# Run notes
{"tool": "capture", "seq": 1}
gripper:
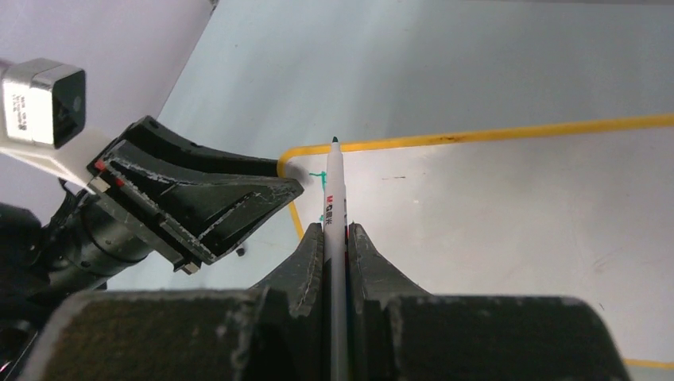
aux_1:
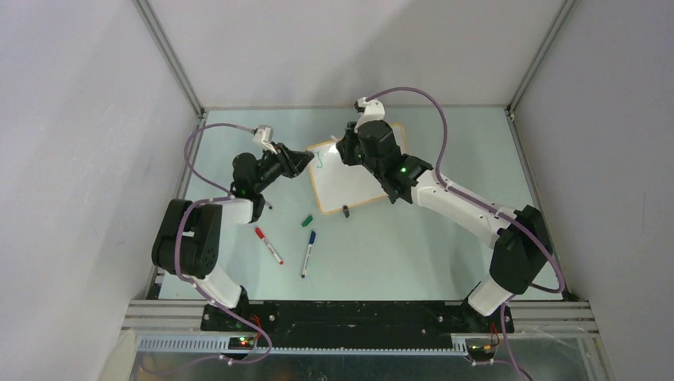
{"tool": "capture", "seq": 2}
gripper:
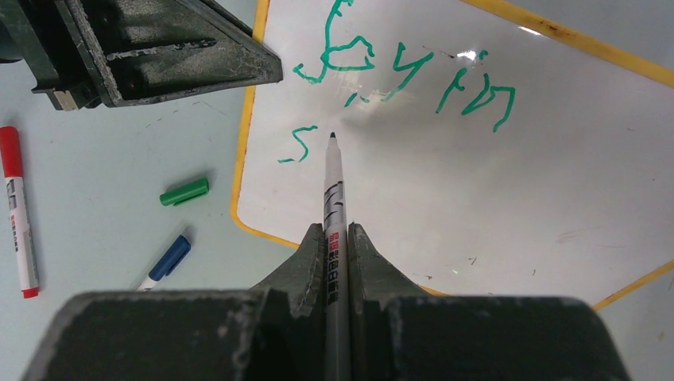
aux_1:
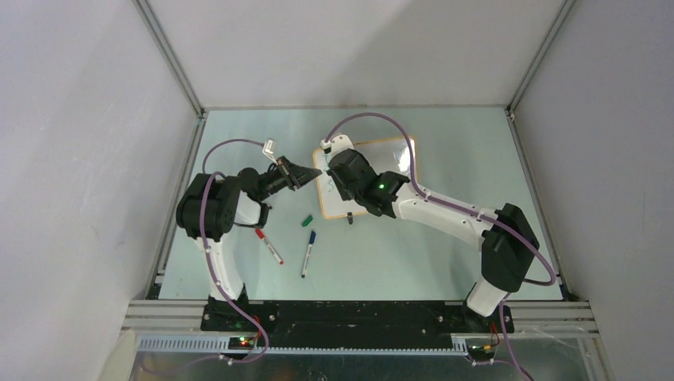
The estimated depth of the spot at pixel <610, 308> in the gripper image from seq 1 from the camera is 244 mm.
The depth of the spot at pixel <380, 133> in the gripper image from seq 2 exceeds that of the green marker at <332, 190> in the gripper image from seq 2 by 43 mm.
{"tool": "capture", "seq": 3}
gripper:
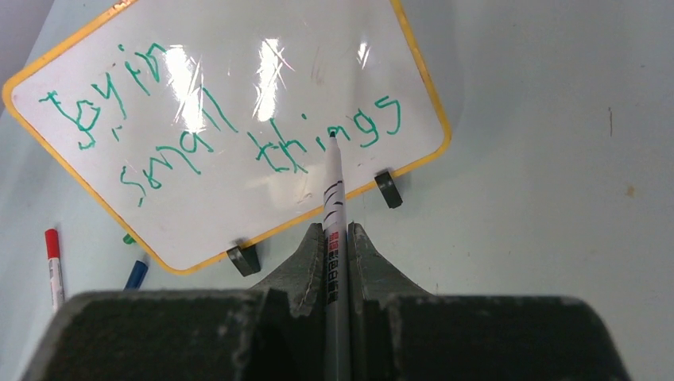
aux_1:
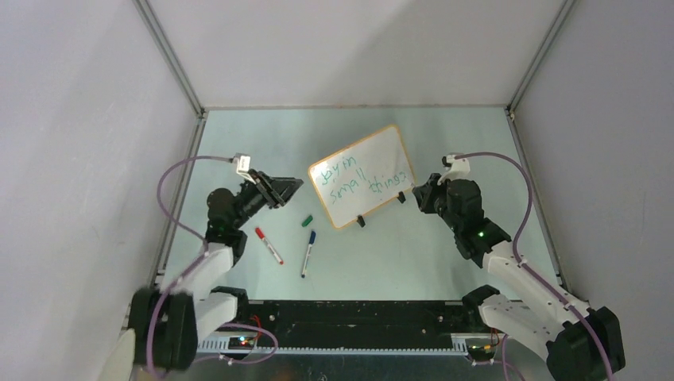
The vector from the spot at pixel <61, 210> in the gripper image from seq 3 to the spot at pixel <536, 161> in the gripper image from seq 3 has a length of 568 mm.
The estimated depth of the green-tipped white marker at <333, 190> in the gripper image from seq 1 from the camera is 152 mm.
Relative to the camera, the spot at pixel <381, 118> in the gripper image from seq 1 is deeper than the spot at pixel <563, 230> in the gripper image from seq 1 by 223 mm.
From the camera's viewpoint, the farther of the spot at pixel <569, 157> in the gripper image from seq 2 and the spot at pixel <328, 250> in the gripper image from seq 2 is the spot at pixel <569, 157> in the gripper image from seq 2.
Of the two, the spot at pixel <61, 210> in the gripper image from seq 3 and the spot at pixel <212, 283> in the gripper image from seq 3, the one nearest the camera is the spot at pixel <212, 283> in the gripper image from seq 3.
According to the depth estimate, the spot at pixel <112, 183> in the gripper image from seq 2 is 294 mm from the camera.
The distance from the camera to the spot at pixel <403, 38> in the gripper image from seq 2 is 163 mm.
